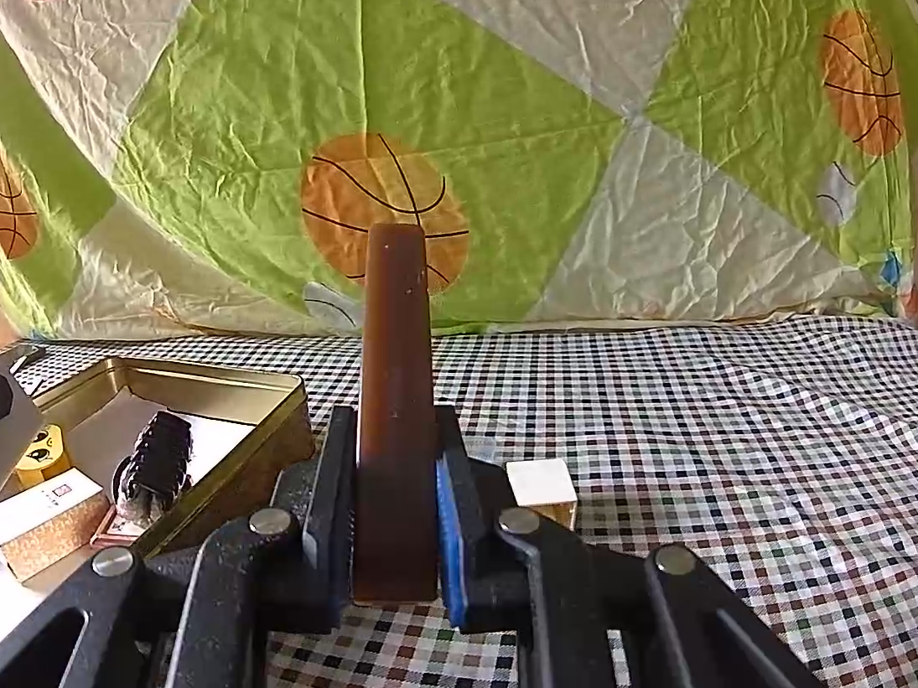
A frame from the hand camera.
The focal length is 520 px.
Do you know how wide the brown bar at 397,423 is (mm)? 16
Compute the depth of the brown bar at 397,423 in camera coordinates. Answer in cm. 10.9
